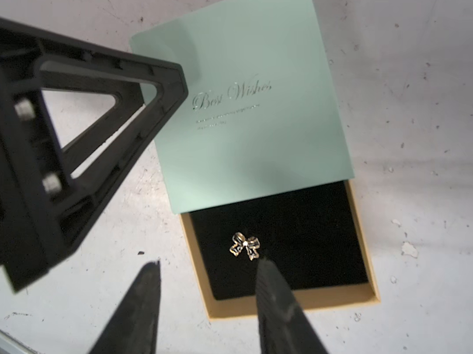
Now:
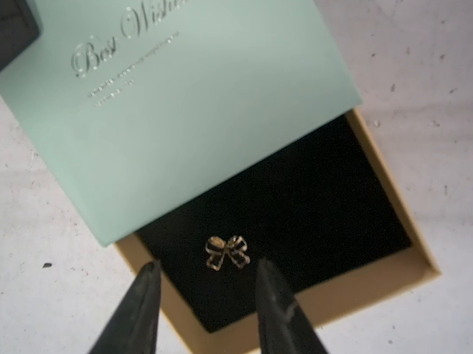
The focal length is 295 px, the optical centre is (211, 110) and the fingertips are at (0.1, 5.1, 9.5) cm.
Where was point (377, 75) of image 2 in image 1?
[390, 136]
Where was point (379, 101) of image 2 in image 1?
[392, 154]
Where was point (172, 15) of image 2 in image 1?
[259, 94]
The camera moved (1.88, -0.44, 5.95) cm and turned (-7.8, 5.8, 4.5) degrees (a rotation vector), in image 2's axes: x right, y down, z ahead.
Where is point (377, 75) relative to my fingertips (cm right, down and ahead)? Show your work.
In image 1: (390, 136)
Lens distortion: small
Corrected for the turn = (390, 136) rotated by (7.8, -5.8, -4.5) degrees = (351, 83)
Disparity in x = 351 - 377 = -26 px
Pixels from centre = 351 - 211 = 140 px
Depth = (focal length · move right - pixels from centre · move ahead) / disparity = (295 · 1.88 - 140 · 5.95) / (-26) = (554.6 - 833) / (-26) = -278.4 / (-26) = 10.7 cm
Right of the camera = (x - centre x) · depth / focal length = (377 - 211) · 10.7 / 295 = 6.0 cm
Down from the camera = (y - centre y) · depth / focal length = (75 - 110) · 10.7 / 295 = -1.3 cm
Offset = (right, down, depth) - fingertips = (6.0, -1.3, 10.7) - (0.1, 5.1, 9.5) = (5.9, -6.4, 1.2) cm
Would closing now pinch that exact spot? no
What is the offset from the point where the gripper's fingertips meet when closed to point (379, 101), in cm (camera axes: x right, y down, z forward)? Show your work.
In image 1: (392, 154)
Lens distortion: small
Corrected for the turn = (392, 154) rotated by (7.8, -5.8, -4.5) degrees = (353, 100)
Disparity in x = 353 - 379 = -26 px
Pixels from centre = 353 - 211 = 142 px
Depth = (focal length · move right - pixels from centre · move ahead) / disparity = (295 · 1.88 - 142 · 5.95) / (-26) = (554.6 - 844.9) / (-26) = -290.3 / (-26) = 11.2 cm
Right of the camera = (x - centre x) · depth / focal length = (379 - 211) · 11.2 / 295 = 6.4 cm
Down from the camera = (y - centre y) · depth / focal length = (101 - 110) · 11.2 / 295 = -0.3 cm
Offset = (right, down, depth) - fingertips = (6.4, -0.3, 11.2) - (0.1, 5.1, 9.5) = (6.3, -5.4, 1.7) cm
Would closing now pinch that exact spot? no
